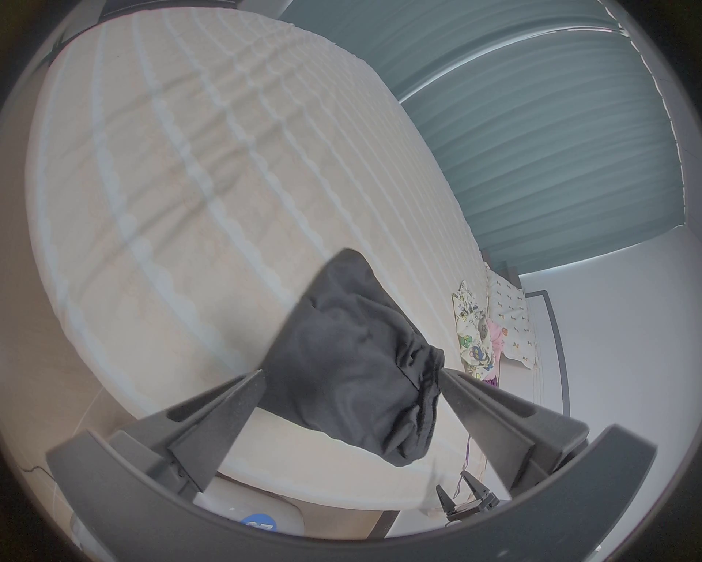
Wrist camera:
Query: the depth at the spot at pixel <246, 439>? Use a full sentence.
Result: The spot at pixel <246, 439> is at a depth of 4.7 inches.
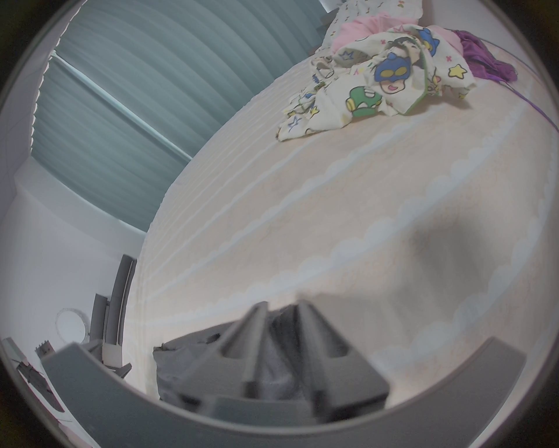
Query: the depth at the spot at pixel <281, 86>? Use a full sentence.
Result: The spot at pixel <281, 86> is at a depth of 19.7 inches.
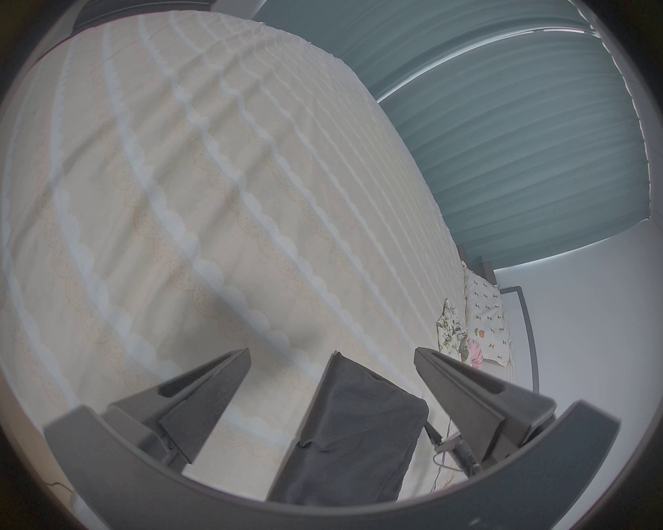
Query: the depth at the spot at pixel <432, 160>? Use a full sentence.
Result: The spot at pixel <432, 160> is at a depth of 44.2 inches.
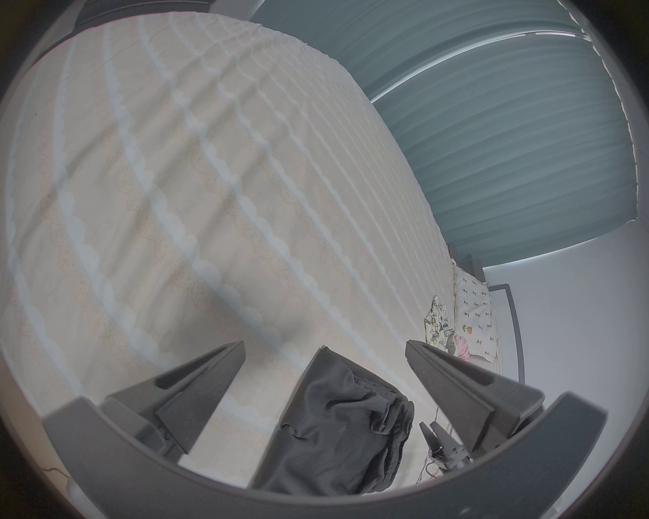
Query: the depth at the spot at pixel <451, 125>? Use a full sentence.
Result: The spot at pixel <451, 125> is at a depth of 34.3 inches.
